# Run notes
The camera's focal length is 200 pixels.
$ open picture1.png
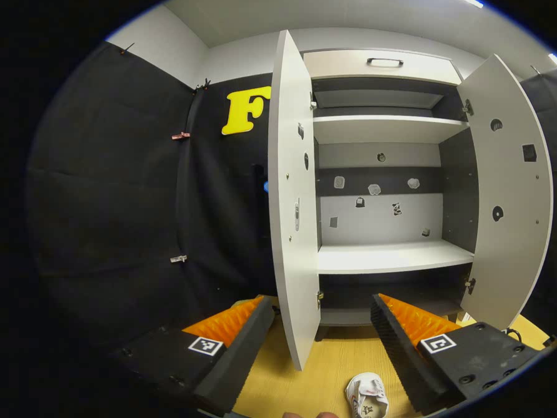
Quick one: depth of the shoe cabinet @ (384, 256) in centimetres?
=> 52.5 centimetres.
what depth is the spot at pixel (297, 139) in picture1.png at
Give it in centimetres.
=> 33.0 centimetres.
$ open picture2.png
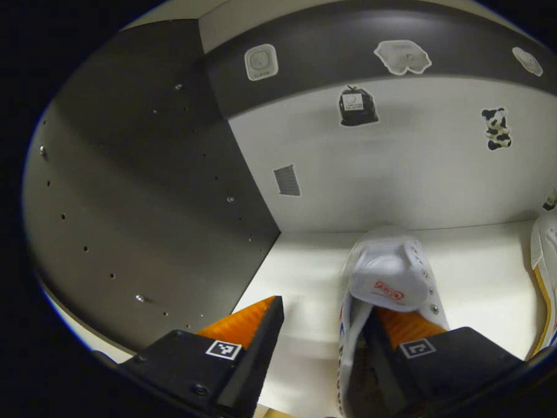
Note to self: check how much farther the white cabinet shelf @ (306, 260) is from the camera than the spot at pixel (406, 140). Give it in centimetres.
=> 11.5 centimetres.
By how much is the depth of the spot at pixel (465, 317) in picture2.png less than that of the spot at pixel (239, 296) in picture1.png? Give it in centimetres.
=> 89.4 centimetres.
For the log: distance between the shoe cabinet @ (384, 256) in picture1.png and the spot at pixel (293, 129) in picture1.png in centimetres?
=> 48.3 centimetres.
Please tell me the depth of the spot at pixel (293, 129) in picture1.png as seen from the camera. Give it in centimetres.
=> 30.9 centimetres.
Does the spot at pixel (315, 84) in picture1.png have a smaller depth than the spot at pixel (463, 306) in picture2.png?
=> No.
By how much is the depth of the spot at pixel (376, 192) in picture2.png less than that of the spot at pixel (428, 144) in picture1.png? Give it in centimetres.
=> 37.4 centimetres.
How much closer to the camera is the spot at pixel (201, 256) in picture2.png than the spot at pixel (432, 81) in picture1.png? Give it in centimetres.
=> 16.8 centimetres.
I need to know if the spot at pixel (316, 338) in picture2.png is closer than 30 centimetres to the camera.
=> Yes.
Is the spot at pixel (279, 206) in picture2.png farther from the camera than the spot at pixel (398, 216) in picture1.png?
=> No.
